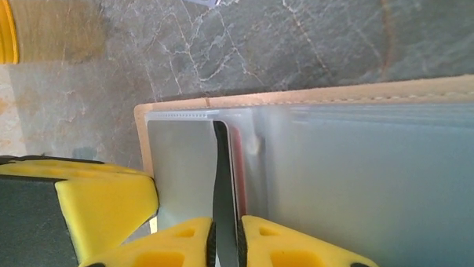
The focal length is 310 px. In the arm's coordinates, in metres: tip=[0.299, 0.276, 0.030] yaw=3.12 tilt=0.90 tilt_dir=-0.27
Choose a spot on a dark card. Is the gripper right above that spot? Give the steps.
Dark card: pixel (220, 165)
Spot straight below the gripper: (252, 217)
Gap right in the image ≈ -0.014 m
Gap up in the image ≈ 0.014 m
Image right, in the arm's axes = (cos(yaw), sin(yaw)) = (cos(3.12), sin(3.12)) = (-1.000, 0.022)
Image up, in the arm's axes = (-sin(yaw), cos(yaw)) = (-0.022, -1.000)
Move = gap right · image right + gap up · image up = -0.014 · (-1.000, 0.022) + 0.014 · (-0.022, -1.000) = (0.014, -0.014) m
Target = tip + move = (0.299, 0.276) + (0.014, -0.014) = (0.313, 0.262) m
Length of the move = √(0.014² + (-0.014)²) = 0.01980 m
Lined up (within 0.02 m)? 0.01980 < 0.02, so yes
